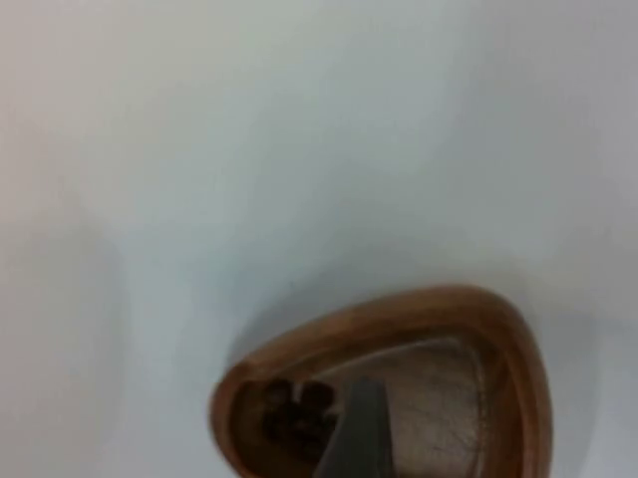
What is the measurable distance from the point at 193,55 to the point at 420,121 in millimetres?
72

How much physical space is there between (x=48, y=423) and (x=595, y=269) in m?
0.179

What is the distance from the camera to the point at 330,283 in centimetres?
18.6

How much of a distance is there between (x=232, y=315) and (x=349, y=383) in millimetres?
42

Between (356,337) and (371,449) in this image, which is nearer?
(371,449)

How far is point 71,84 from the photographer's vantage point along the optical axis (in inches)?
7.69

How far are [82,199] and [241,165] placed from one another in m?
0.054

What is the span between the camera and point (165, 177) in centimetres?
19.2

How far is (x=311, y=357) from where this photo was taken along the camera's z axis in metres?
0.180

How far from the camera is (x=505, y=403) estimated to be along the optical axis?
0.173 meters

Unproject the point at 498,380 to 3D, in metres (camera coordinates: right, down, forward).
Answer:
(0.051, 0.035, 0.174)

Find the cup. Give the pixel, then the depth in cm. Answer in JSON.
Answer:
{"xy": [498, 340], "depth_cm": 17.2}

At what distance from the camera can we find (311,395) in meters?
0.184

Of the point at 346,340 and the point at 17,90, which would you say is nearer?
the point at 346,340

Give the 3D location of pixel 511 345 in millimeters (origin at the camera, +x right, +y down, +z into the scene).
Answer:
(54, 25, 172)

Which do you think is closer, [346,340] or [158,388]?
[346,340]

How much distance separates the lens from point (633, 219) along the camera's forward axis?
170 mm

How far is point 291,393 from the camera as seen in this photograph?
0.604ft
